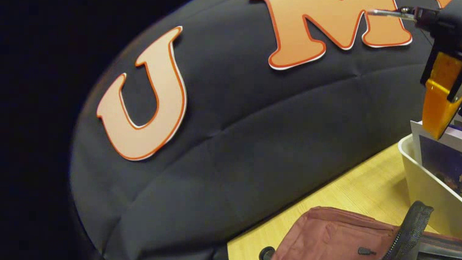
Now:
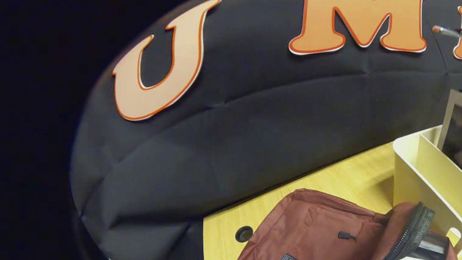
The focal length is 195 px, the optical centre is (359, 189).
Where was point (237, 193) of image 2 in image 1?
[255, 214]
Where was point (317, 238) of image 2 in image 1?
[337, 256]
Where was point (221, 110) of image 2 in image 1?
[219, 138]
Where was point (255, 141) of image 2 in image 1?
[261, 163]
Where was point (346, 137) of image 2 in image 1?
[353, 144]
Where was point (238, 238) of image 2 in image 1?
[262, 259]
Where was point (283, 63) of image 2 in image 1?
[269, 81]
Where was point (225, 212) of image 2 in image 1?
[247, 235]
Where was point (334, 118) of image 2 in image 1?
[335, 128]
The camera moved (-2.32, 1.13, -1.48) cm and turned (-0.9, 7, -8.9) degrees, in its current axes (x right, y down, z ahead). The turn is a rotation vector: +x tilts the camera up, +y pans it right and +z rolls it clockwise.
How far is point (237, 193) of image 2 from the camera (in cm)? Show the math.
In image 1: (255, 214)
Lens distortion: too large to triangulate
Depth by eye: about 46.8 cm
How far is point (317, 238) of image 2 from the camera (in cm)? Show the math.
In image 1: (337, 256)
Lens distortion: too large to triangulate
Depth by eye: about 34.4 cm
